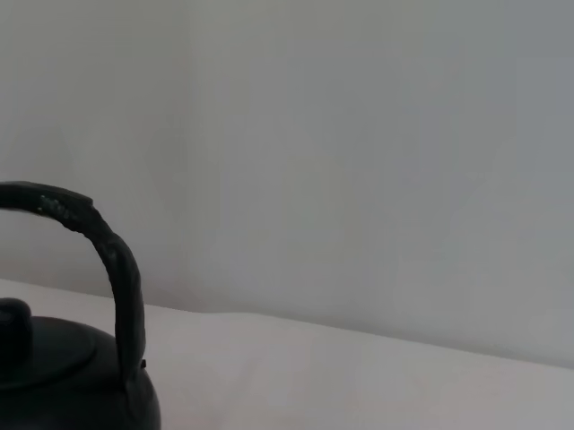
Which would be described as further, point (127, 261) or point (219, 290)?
point (219, 290)

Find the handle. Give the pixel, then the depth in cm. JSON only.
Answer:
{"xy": [116, 269], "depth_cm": 22.2}

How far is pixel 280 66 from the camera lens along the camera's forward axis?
1.627ft

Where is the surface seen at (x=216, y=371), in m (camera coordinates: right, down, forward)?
(-0.059, 0.119, 0.418)

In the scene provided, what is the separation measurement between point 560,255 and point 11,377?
43.1cm

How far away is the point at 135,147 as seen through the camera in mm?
546

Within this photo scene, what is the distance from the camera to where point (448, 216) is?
489mm

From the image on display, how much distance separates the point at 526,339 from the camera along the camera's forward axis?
49.7 centimetres

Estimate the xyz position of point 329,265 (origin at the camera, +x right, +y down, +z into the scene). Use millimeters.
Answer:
(35, 48, 524)

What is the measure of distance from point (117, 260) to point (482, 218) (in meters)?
0.354

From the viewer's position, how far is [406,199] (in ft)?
1.621

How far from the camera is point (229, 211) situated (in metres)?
0.537

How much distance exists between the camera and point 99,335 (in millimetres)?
262

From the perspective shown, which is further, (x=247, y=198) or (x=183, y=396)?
(x=247, y=198)

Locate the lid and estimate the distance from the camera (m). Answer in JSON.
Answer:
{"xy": [37, 346], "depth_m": 0.240}

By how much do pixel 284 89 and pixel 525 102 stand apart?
0.677 ft

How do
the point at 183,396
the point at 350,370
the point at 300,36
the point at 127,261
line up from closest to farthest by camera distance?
the point at 127,261, the point at 183,396, the point at 350,370, the point at 300,36

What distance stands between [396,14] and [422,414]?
319 millimetres

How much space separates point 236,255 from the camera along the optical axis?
544 millimetres
